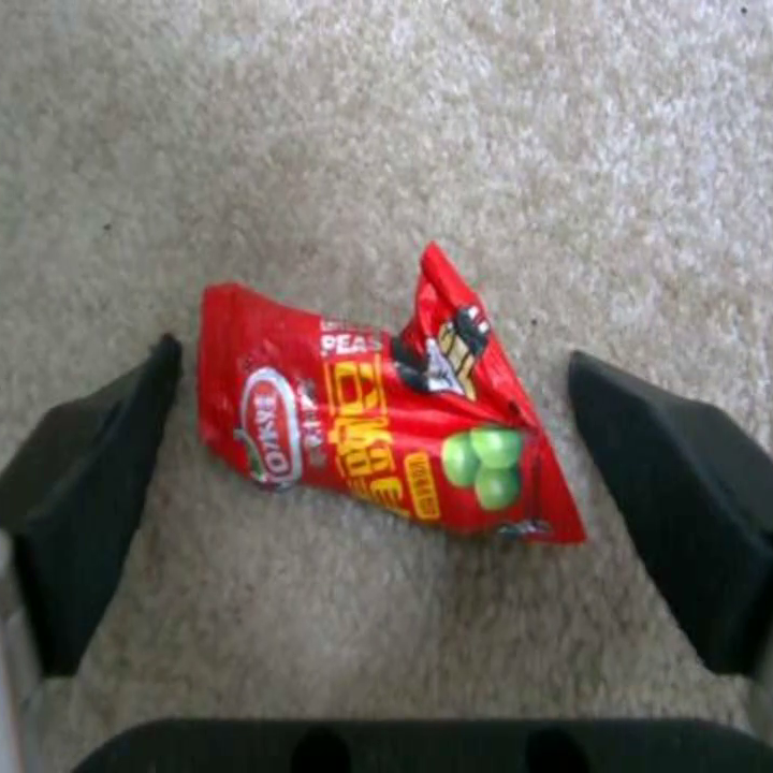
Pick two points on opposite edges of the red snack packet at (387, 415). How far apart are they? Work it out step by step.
Real span ≈ 6.4 cm
Edge pixels: (212, 449), (523, 389)
Span in pixels = sqrt((523 - 212)^2 + (449 - 389)^2) = 317 px
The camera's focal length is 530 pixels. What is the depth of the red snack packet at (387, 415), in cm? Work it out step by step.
Depth = focal length * real span / span in pixels = 530 * 6.4 / 317 = 10.7 cm
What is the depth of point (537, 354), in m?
0.13
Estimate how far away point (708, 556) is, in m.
0.08
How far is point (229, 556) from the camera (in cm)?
11.3
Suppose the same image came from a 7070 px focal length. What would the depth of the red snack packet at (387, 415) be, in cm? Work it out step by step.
Depth = focal length * real span / span in pixels = 7070 * 6.4 / 317 = 142.7 cm
